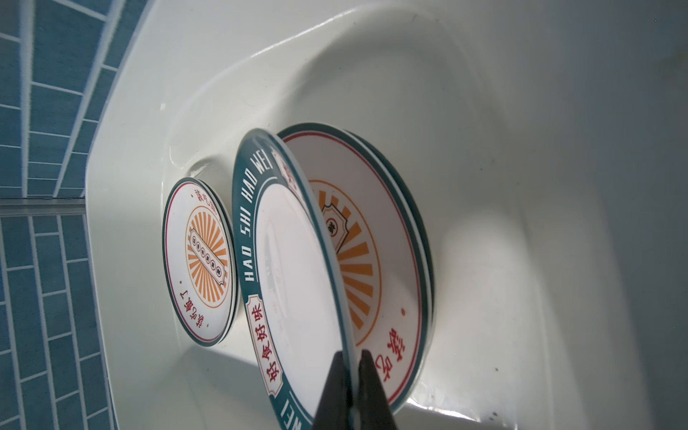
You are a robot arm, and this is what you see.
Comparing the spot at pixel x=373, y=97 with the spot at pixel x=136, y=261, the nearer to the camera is the spot at pixel x=373, y=97.
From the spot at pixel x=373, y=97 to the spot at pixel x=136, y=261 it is 368 mm.
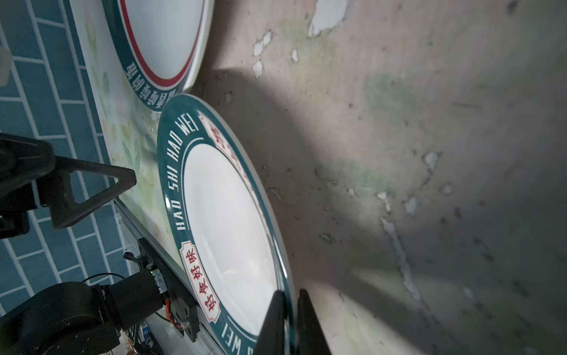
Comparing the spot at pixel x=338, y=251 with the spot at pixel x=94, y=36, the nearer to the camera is the spot at pixel x=338, y=251.
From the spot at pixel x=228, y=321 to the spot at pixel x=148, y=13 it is 232 mm.
